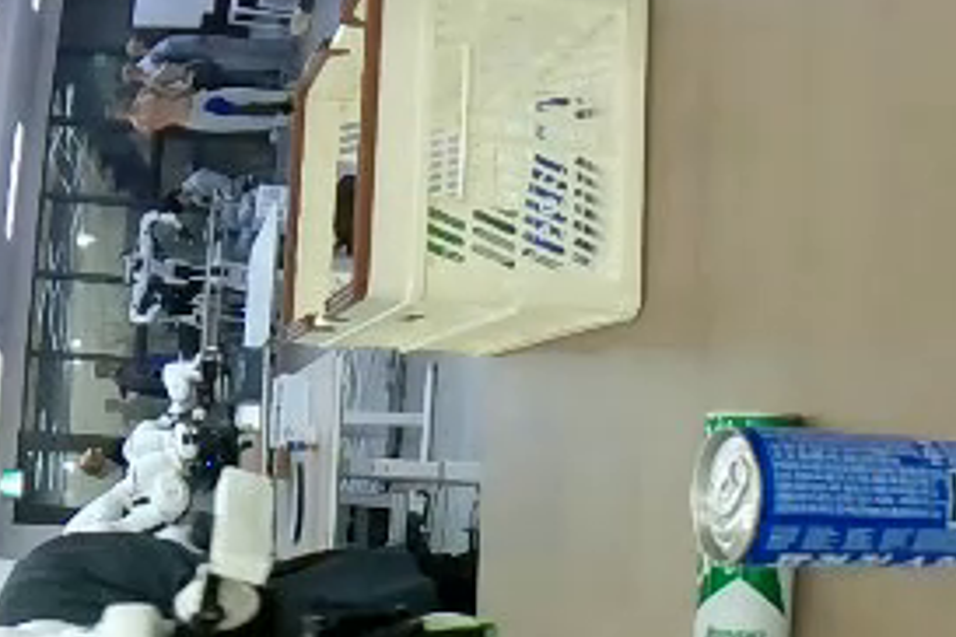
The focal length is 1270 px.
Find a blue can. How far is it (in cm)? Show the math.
Location: (873, 498)
Edge pixels: (863, 435), (863, 565)
Span in the image = 565 - 435 = 130 px
Actual span ≈ 4.9 cm
Depth = focal length * actual span / span in the image = 1270 * 4.9 / 130 = 47.9 cm
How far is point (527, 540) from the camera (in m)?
1.091
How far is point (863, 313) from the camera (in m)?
0.606
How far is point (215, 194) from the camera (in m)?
5.029
